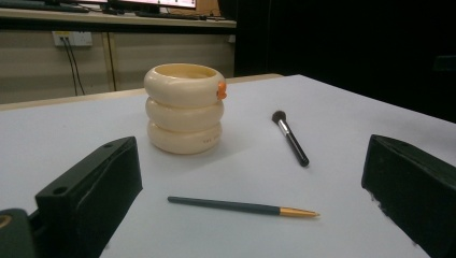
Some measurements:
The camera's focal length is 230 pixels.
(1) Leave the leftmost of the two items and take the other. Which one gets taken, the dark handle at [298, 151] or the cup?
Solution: the dark handle
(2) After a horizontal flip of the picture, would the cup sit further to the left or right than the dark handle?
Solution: right
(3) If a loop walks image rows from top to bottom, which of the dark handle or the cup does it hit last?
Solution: the dark handle
